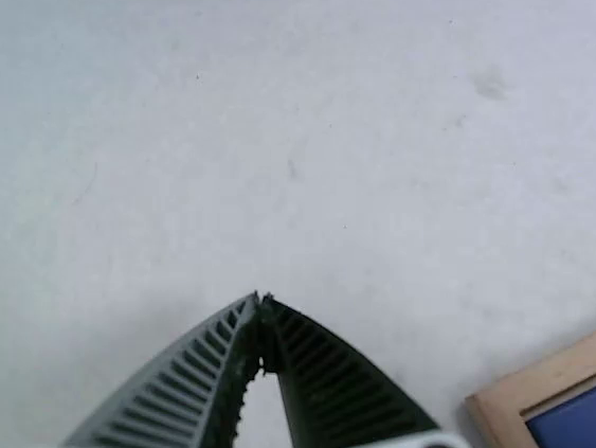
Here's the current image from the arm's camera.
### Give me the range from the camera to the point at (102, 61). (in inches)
8.5 inches.

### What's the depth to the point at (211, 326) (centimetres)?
11.4 centimetres.

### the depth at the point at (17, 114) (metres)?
0.200 metres.

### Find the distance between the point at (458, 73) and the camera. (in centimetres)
22.1 centimetres.

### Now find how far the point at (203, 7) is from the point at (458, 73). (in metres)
0.127 metres.

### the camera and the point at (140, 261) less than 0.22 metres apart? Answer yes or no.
Yes.

